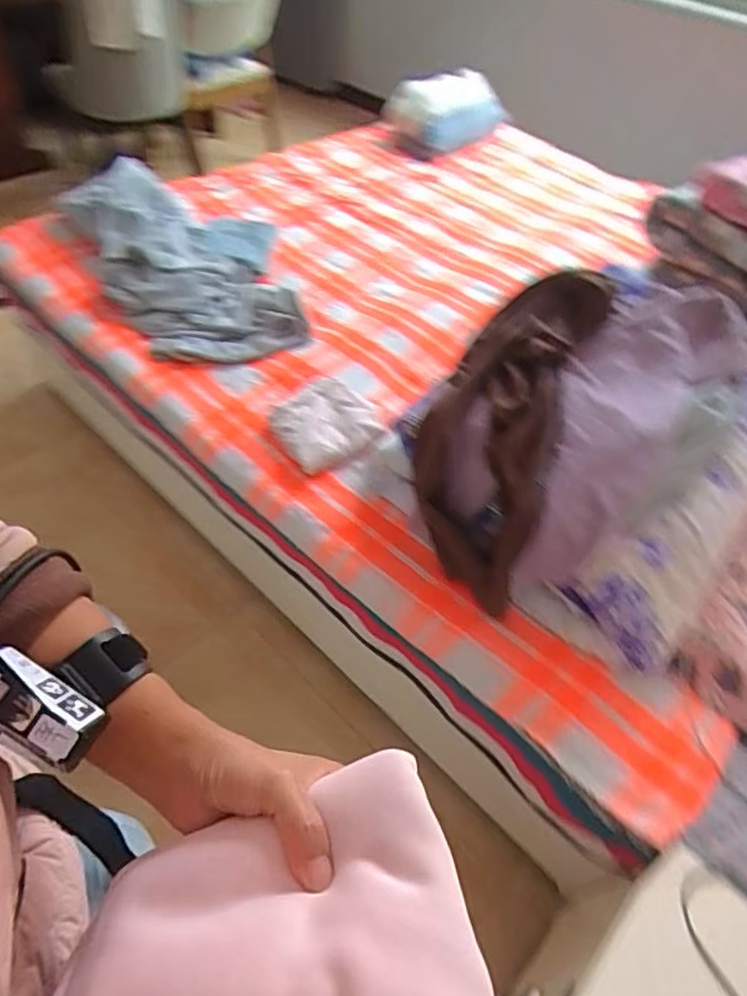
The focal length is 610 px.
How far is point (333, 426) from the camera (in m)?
1.181
